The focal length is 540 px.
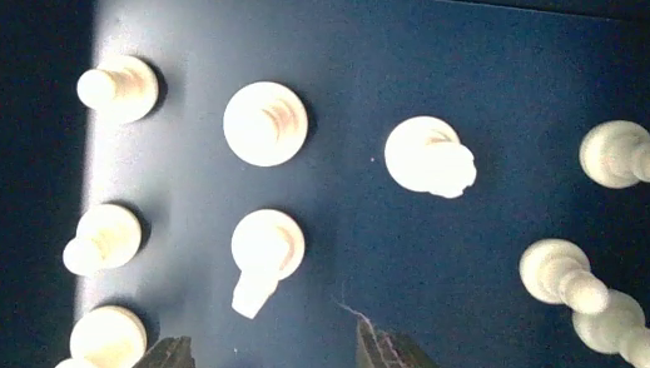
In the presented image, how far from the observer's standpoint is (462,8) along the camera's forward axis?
128 mm

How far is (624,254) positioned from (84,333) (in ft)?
0.444

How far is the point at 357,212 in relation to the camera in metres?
0.136

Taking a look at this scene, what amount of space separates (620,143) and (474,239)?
1.54 inches

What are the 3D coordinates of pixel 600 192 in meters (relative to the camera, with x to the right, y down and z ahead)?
(0.067, 0.002, 0.137)

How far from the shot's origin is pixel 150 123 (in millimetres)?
130

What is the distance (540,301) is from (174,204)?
96 mm

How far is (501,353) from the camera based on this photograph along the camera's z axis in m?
0.143

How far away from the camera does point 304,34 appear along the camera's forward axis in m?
0.128

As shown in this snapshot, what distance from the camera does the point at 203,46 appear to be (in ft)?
0.418

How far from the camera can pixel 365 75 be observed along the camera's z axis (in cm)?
13.0

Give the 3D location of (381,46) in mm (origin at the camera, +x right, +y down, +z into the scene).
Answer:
(13, -33, 129)

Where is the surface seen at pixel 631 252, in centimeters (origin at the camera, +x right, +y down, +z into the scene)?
(7.5, 1.7, 14.0)

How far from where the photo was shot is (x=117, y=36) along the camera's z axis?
126 millimetres

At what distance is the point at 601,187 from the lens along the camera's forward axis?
13.7 cm

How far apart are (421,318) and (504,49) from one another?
2.73 inches

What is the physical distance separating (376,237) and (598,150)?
5.5cm

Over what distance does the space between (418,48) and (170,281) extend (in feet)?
0.279
